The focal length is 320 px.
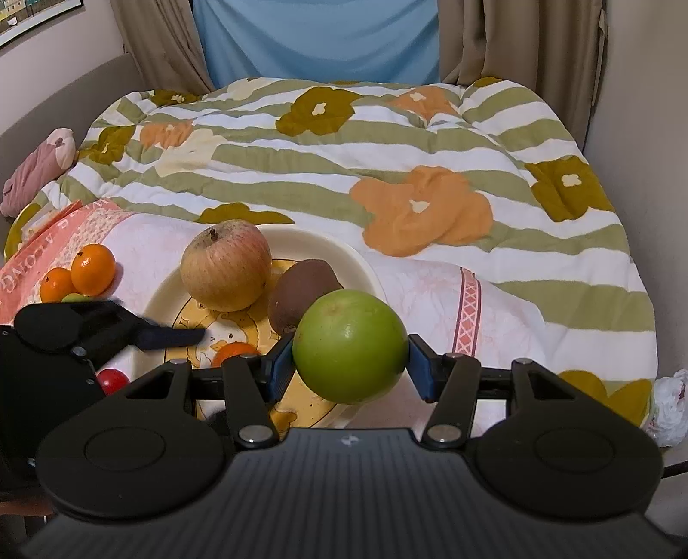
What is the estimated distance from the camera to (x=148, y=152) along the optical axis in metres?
0.891

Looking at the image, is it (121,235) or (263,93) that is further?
(263,93)

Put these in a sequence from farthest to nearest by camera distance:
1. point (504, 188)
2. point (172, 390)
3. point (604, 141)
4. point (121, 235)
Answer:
1. point (604, 141)
2. point (504, 188)
3. point (121, 235)
4. point (172, 390)

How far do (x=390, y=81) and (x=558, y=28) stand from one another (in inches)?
30.01

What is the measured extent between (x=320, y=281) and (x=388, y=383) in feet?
0.365

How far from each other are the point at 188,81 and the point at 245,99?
1.848 feet

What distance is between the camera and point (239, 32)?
3.820 feet

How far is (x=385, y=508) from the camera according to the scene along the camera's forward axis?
1.44 inches

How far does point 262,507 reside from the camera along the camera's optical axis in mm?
36

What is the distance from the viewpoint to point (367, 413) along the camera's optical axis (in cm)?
19.2

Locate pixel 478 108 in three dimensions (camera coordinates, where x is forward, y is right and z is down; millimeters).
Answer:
(832, 395, -472)

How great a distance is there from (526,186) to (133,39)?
1843mm

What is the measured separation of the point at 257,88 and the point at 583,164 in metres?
1.090

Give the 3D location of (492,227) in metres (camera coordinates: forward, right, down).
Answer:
(0.527, 0.257, -0.065)

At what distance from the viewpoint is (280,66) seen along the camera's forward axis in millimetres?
1270

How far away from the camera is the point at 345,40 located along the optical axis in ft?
3.688

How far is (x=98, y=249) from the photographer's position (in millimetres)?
275

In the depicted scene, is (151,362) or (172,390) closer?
(172,390)

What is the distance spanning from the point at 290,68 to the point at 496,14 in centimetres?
94.7

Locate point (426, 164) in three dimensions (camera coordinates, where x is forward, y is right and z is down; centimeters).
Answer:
(65.5, 16.9, -21.6)

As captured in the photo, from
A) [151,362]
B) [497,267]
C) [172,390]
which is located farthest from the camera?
[497,267]

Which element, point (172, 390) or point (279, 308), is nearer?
point (172, 390)

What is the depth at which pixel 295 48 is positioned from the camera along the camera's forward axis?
1.195 meters
